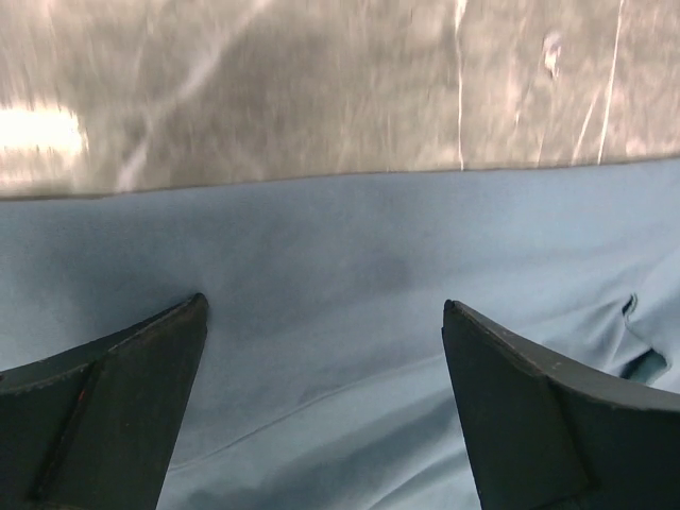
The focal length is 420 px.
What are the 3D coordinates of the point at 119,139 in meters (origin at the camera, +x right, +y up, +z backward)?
(-0.068, 0.037, -0.128)

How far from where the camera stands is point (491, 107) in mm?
185

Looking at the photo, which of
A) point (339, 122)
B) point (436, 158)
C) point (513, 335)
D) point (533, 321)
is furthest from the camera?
point (533, 321)

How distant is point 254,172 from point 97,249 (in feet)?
0.188

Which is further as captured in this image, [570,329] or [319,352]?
[570,329]

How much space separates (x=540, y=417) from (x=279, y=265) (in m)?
0.109

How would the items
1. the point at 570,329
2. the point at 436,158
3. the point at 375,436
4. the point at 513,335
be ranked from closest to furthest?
the point at 513,335 → the point at 436,158 → the point at 375,436 → the point at 570,329

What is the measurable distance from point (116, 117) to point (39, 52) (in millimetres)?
24

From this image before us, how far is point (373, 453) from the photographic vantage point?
0.219 m

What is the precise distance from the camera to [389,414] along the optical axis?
216 mm

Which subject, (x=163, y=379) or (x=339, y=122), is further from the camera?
(x=339, y=122)

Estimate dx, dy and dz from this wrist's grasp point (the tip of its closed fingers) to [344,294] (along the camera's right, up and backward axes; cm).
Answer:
(0.9, 0.2, -3.1)

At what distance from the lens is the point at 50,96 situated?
0.118 meters

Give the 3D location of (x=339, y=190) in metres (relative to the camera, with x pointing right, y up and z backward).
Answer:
(0.000, 0.027, -0.165)

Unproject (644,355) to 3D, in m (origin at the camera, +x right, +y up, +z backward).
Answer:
(0.241, -0.077, -0.323)

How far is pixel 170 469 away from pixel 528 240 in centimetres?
20.1

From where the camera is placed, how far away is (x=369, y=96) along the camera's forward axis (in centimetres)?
15.9

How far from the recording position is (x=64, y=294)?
0.436ft

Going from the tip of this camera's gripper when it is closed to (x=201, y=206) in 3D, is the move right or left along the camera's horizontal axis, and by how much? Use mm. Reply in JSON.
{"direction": "left", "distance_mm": 41}

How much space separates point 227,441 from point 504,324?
0.157 metres

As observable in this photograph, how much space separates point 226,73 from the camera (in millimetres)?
136

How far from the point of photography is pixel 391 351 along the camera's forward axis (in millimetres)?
202

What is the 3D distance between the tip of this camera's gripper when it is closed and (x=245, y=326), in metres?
0.035

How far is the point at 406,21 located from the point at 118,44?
0.101 metres

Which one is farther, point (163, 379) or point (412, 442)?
point (412, 442)

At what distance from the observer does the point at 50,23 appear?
0.114 metres

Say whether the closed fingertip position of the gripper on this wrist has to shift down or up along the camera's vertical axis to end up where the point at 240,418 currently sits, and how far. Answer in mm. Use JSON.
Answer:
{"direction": "down", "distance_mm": 50}
